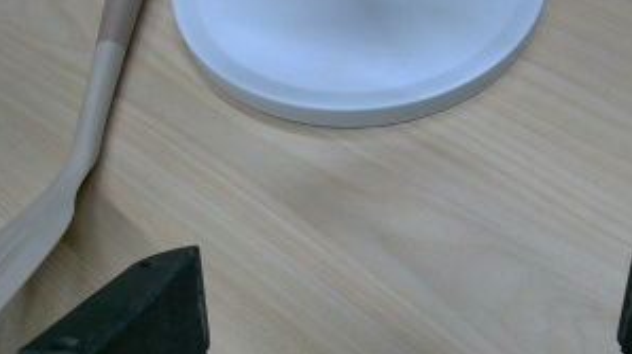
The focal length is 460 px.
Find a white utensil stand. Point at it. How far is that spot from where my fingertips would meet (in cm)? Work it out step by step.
Where the fingertips would meet: at (409, 263), depth ≈ 11.2 cm
White utensil stand: at (338, 54), depth ≈ 23.2 cm
Ahead = object depth - fingertip depth = 23.2 - 11.2 = 12.0 cm
Right of the fingertips ≈ -2.6 cm
Down from the fingertips ≈ -9.9 cm
Straight-line distance = √(ahead² + right² + down²) = √(12.0² + (-2.6)² + (-9.9)²) = 15.8 cm
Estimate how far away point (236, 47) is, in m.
0.24
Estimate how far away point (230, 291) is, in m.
0.19
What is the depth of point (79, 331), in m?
0.06
